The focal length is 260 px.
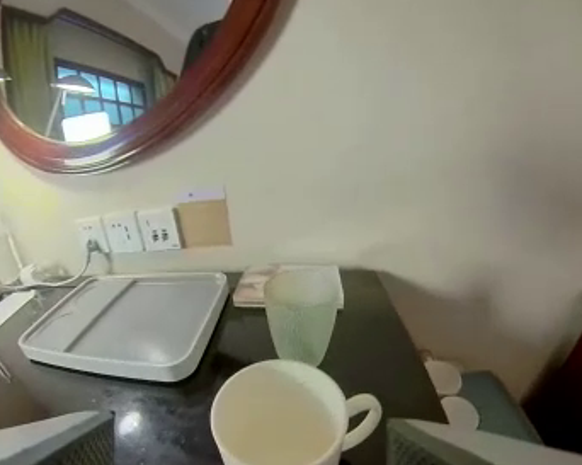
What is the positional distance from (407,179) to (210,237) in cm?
38.7

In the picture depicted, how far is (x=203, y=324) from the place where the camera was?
303mm

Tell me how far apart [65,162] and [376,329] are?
2.190 ft

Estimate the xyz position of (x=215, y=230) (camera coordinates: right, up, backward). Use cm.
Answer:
(-14.9, 0.6, -49.9)

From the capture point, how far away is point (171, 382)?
0.239 m

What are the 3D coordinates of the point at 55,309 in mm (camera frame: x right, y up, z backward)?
(-425, -119, -334)

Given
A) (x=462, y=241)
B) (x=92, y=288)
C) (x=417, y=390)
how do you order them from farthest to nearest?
(x=462, y=241)
(x=92, y=288)
(x=417, y=390)

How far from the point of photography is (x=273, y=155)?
45.8 centimetres

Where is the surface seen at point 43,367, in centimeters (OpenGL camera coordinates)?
(-35.8, -17.8, -23.3)

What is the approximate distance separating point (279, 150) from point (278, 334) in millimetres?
322

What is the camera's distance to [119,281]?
1.440 ft

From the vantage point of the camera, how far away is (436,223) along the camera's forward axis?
0.480 m

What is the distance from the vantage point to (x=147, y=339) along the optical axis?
0.295m

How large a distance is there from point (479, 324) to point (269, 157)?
608 millimetres

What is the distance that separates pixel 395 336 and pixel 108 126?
2.021 feet

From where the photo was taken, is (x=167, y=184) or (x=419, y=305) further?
(x=419, y=305)

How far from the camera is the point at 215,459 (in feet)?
0.525

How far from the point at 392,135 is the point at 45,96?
71.1 cm

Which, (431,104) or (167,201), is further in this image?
(167,201)

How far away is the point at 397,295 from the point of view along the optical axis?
525 millimetres

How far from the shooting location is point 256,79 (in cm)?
42.0

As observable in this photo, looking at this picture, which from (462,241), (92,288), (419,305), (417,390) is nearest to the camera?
(417,390)

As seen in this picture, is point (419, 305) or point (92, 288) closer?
point (92, 288)
